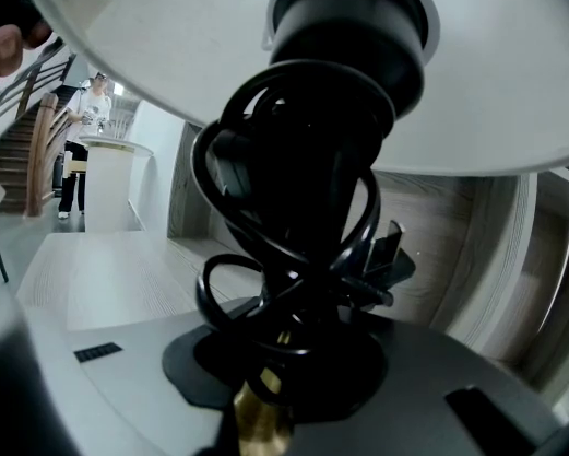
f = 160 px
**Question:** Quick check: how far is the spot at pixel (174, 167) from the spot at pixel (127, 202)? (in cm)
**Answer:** Estimated: 74.7 centimeters.

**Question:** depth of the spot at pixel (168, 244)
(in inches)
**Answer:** 14.3 inches, roughly.

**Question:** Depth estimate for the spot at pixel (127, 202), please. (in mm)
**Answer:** The spot at pixel (127, 202) sits about 735 millimeters away.

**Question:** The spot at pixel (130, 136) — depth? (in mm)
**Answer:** The camera is 2132 millimeters from the spot at pixel (130, 136).

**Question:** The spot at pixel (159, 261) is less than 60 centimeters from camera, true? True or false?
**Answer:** true

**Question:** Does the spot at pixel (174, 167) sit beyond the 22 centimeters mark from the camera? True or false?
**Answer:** true

